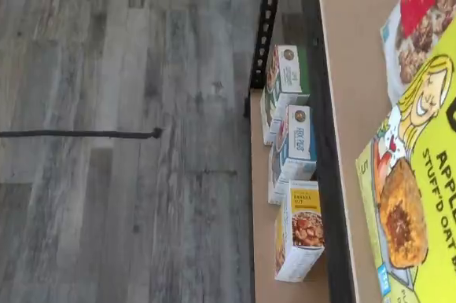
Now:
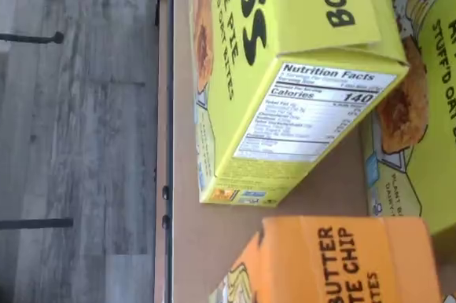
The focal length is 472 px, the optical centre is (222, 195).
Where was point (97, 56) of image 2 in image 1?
[192, 148]
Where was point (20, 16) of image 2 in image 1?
[122, 115]
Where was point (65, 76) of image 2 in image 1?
[163, 168]
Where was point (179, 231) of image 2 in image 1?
out of view
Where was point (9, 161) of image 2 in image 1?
[114, 251]
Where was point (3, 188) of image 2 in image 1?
[109, 278]
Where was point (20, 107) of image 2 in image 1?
[123, 199]
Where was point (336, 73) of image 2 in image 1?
out of view
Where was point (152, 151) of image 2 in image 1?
[246, 238]
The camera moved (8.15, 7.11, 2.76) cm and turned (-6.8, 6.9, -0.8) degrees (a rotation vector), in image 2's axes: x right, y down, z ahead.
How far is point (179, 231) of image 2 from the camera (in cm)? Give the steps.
Same point in image 1: out of view, so can't triangulate
Estimated depth ≈ 28.0 cm
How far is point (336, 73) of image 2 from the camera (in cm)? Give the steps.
Same point in image 1: out of view, so can't triangulate
Estimated depth ≈ 16.1 cm
